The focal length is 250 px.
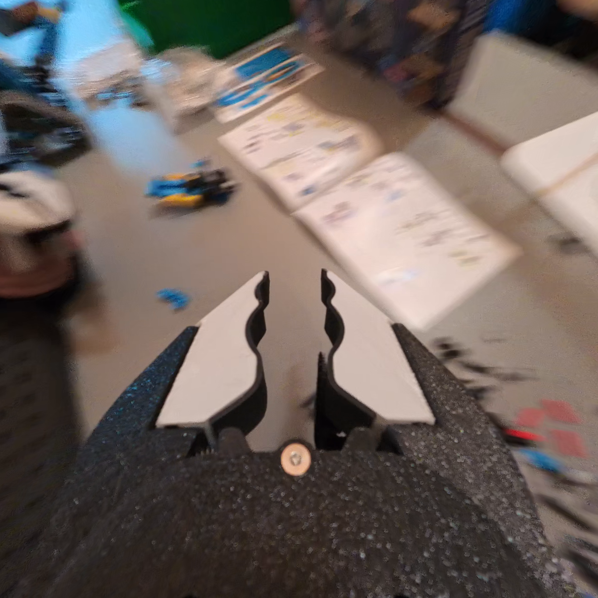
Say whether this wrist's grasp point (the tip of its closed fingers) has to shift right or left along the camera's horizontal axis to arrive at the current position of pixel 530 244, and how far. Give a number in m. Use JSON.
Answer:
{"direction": "right", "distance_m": 0.223}

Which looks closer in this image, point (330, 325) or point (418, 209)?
point (330, 325)

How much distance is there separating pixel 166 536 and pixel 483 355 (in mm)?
242

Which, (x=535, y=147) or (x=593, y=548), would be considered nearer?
(x=593, y=548)

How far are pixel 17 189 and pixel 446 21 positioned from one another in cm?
40.1

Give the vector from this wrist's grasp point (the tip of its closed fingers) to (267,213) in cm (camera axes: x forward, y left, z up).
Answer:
(14.4, 3.6, 8.5)

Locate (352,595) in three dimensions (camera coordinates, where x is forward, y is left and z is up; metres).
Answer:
(0.036, -0.008, -0.043)

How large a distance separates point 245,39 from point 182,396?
0.618 m

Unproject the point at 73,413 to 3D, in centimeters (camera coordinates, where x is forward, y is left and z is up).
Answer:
(22.3, 20.0, -10.2)

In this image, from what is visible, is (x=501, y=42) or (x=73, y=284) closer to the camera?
(x=73, y=284)

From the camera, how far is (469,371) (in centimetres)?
20.4

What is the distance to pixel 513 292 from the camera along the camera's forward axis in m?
0.225

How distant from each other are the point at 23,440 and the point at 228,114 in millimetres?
449

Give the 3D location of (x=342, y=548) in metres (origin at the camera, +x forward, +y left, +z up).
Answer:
(0.040, -0.007, -0.040)

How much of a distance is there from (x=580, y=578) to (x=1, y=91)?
0.732 meters

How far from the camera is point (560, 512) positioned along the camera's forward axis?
16.5cm

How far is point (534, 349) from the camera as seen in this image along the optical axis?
20.5 centimetres

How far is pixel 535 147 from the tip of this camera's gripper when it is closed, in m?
0.328

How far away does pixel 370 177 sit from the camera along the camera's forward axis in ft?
0.908

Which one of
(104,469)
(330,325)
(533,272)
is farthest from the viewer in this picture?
(533,272)

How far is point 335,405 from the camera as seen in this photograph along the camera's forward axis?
73mm

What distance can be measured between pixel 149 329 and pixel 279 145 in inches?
10.82

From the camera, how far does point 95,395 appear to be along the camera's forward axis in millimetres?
235

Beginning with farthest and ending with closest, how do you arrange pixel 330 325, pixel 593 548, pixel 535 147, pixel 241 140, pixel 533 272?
pixel 241 140 > pixel 535 147 > pixel 533 272 > pixel 593 548 > pixel 330 325

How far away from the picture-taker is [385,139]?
1.044 ft

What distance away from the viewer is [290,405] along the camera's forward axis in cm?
21.2

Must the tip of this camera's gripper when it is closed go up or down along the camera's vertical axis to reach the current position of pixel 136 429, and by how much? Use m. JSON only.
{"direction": "down", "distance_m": 0.047}
